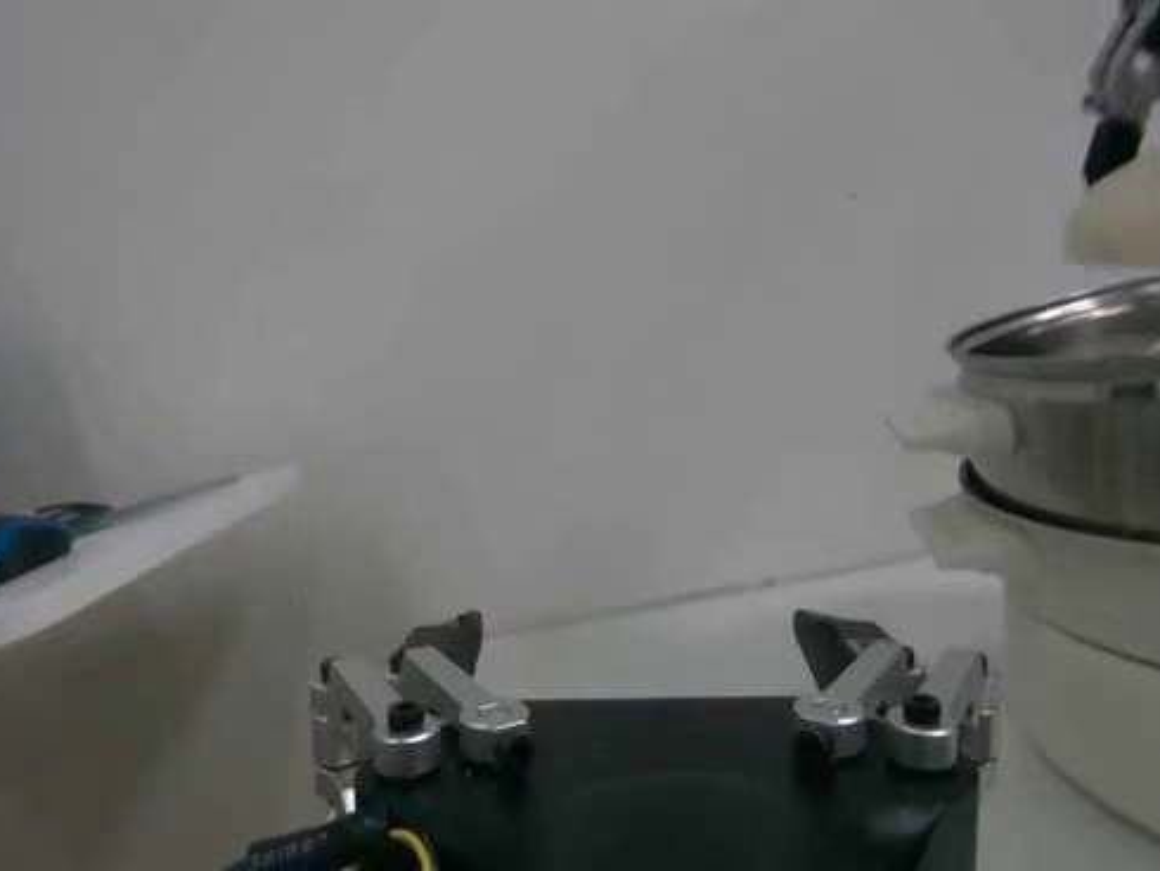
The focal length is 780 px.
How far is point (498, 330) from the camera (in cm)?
70.8
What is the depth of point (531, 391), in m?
0.714
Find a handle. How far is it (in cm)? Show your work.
Pixel: (957, 424)
Edges: (888, 420), (1012, 420)
Span in the image = 1012 - 888 = 124 px
Physical span ≈ 5.8 cm
Depth = focal length * physical span / span in the image = 780 * 5.8 / 124 = 36.5 cm
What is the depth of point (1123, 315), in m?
0.465
